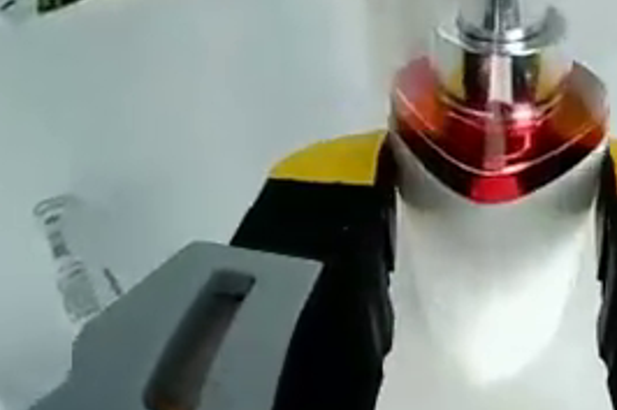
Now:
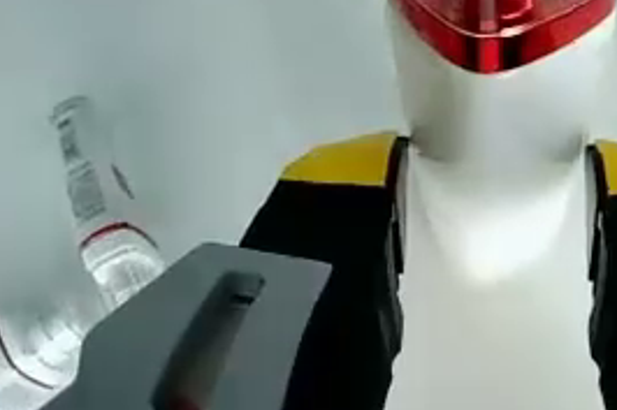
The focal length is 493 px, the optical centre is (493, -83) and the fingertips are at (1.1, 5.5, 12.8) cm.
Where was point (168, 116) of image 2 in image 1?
[156, 220]
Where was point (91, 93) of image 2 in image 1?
[77, 191]
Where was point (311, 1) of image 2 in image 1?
[296, 112]
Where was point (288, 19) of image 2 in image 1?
[273, 130]
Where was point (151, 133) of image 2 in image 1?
[140, 232]
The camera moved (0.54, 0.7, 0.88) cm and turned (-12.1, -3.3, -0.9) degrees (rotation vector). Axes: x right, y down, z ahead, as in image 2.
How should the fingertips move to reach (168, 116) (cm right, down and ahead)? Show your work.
In image 1: (156, 220)
Lens distortion: too large to triangulate
Estimated depth ≈ 18.3 cm
Right of the camera ≈ -15.6 cm
Down from the camera ≈ 9.6 cm
From the fingertips = (right, down, depth) − fingertips = (-15.6, 9.6, 18.3) − (1.1, 5.5, 12.8) = (-16.7, 4.1, 5.5) cm
Is that point where the fingertips would close? no
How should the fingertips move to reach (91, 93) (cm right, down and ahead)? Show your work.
In image 1: (77, 191)
Lens distortion: too large to triangulate
Estimated depth ≈ 18.3 cm
Right of the camera ≈ -21.4 cm
Down from the camera ≈ 9.4 cm
From the fingertips = (right, down, depth) − fingertips = (-21.4, 9.4, 18.3) − (1.1, 5.5, 12.8) = (-22.5, 3.9, 5.5) cm
Is that point where the fingertips would close? no
